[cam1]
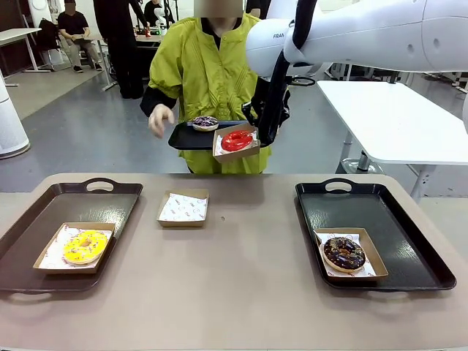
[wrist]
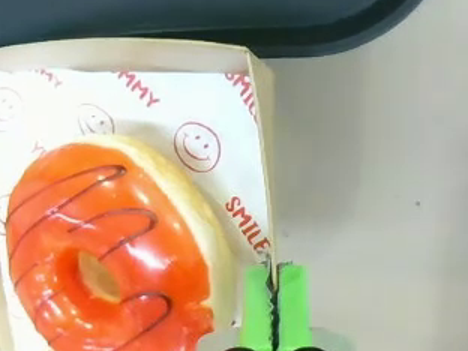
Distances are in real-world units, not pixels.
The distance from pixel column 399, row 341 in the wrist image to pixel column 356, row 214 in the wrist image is ten centimetres.
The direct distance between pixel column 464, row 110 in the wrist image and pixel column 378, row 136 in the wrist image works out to six centimetres.
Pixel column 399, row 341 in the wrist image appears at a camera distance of thirty-six centimetres.
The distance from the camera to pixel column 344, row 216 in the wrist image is thirty-five centimetres.
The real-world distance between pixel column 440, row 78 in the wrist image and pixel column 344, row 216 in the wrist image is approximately eleven centimetres.
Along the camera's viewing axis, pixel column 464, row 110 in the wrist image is thirty-two centimetres out.
